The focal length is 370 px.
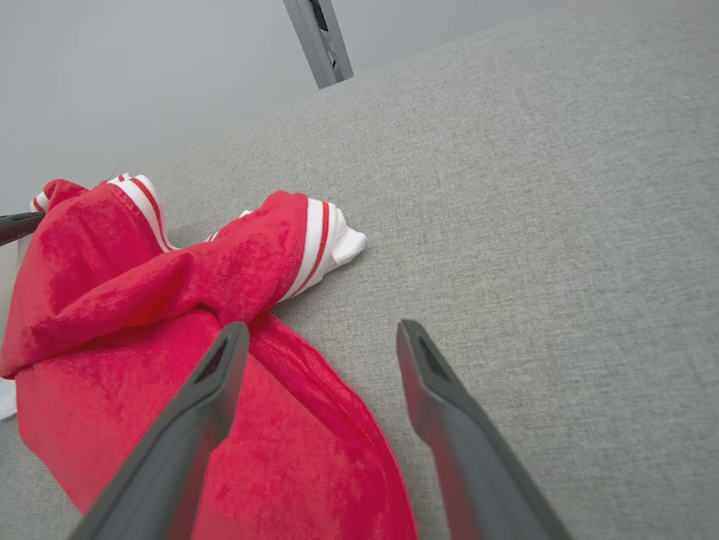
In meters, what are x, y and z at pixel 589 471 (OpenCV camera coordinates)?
(0.082, 0.072, 0.134)

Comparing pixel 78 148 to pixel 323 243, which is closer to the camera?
pixel 323 243

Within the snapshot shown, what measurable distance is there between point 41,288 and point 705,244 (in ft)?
1.019

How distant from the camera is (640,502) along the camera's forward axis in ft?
0.413

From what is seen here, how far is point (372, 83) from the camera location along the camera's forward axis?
0.369m

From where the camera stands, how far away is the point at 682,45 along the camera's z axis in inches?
10.56

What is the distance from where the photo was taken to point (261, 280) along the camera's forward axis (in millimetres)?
185

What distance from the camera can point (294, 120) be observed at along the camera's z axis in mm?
366

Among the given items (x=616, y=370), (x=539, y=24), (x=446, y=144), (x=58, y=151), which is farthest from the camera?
(x=58, y=151)

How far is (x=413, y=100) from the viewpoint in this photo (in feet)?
1.034

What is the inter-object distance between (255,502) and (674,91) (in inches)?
12.39

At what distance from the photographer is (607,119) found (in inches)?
9.28

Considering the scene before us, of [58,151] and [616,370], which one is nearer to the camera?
[616,370]

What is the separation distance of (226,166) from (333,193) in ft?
0.454

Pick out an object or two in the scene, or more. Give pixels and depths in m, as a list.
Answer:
- garment (153, 338): 0.182 m

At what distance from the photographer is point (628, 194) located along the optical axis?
0.650 feet

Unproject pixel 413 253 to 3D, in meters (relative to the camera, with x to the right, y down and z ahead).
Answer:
(0.029, -0.009, 0.208)

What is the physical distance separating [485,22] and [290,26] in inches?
12.02
